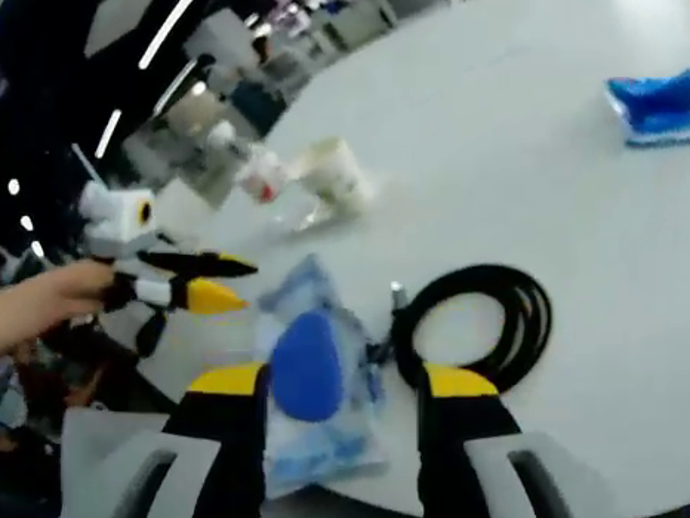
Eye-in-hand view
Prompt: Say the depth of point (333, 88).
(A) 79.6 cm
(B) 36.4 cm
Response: (A) 79.6 cm

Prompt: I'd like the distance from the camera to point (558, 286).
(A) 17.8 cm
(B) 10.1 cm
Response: (A) 17.8 cm

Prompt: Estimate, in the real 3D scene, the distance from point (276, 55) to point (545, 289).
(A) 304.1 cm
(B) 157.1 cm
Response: (A) 304.1 cm

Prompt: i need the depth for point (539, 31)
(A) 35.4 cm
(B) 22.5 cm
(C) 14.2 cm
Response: (A) 35.4 cm

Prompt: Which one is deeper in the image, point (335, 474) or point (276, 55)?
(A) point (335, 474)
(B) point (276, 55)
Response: (B) point (276, 55)

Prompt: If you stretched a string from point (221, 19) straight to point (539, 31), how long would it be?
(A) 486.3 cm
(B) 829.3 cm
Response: (A) 486.3 cm

